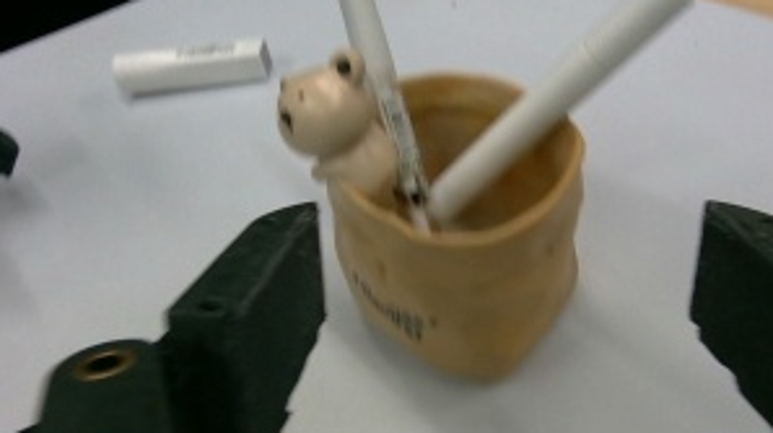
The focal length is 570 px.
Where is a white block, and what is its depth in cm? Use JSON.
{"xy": [190, 66], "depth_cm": 32.9}
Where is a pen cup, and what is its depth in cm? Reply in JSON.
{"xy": [468, 265], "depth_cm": 14.3}
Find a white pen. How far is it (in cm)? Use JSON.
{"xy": [564, 84], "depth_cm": 14.9}
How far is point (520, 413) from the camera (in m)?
0.184
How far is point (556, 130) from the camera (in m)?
0.168
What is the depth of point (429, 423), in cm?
18.5
